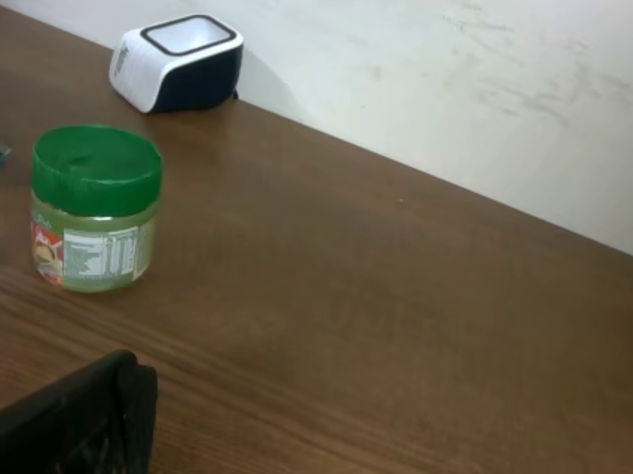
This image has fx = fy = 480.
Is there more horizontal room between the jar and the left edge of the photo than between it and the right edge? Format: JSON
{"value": "no"}
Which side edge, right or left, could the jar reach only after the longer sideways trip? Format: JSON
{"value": "right"}
